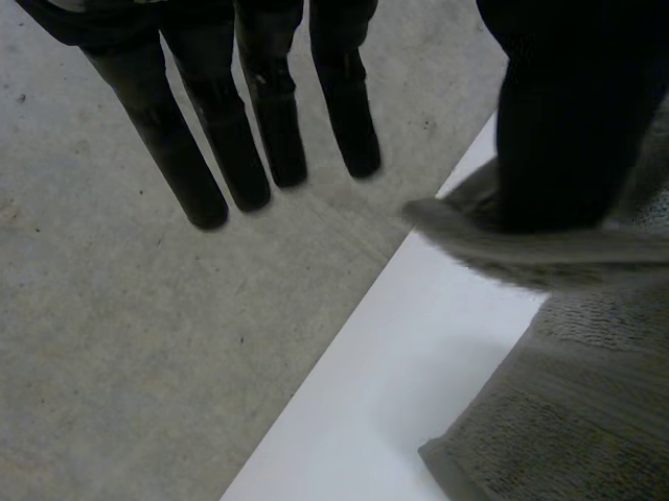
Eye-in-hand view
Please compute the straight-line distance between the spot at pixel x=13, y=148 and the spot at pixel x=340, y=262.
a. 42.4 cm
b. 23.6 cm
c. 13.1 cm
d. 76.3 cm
a.
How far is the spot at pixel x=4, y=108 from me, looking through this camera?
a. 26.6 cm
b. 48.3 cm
b.
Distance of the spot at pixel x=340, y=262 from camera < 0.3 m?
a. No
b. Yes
a.
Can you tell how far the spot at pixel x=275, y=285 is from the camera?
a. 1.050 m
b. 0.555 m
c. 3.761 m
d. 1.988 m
b.
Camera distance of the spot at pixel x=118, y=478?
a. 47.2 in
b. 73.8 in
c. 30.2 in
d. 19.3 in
d.
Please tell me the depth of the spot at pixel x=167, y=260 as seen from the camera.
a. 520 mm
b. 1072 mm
a.
